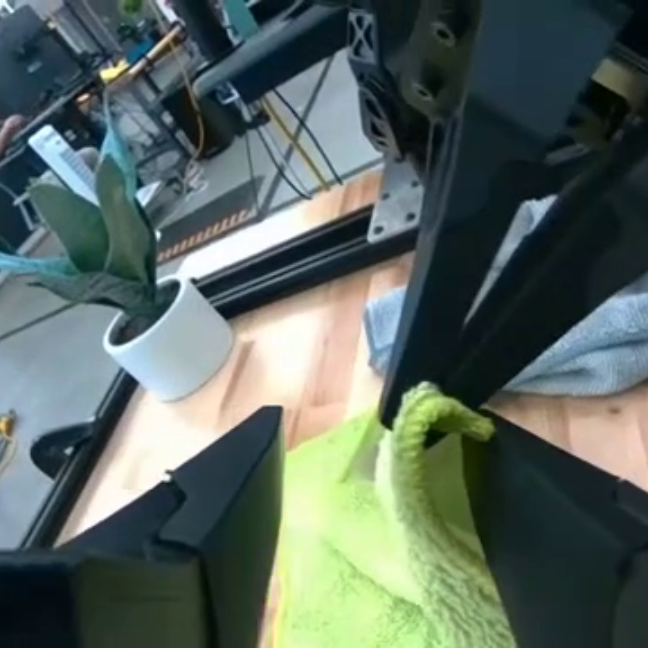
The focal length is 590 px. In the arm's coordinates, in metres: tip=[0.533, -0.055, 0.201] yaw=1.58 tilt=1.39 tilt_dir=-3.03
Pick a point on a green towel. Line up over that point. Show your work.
Green towel: at (384, 578)
Where the gripper would land: (391, 457)
Gap right in the image: about -0.069 m
Gap up in the image: about 0.096 m, ignoring height (the point only appears below the landing spot because of the viewpoint)
Image right, in the arm's axes = (cos(yaw), sin(yaw)) = (cos(1.58), sin(1.58)) = (-0.009, 1.000)
Image up, in the arm's axes = (-sin(yaw), cos(yaw)) = (-1.000, -0.009)
Move = gap right * image right + gap up * image up = -0.069 * (-0.009, 1.000) + 0.096 * (-1.000, -0.009) = (-0.095, -0.070) m
Goal = tip + move = (0.533, -0.055) + (-0.095, -0.070) = (0.438, -0.125) m
Distance to move = sqrt((-0.095)^2 + (-0.070)^2) = 0.118 m
Lined up before moving (within 0.02 m)? 0.118 >= 0.02, so no
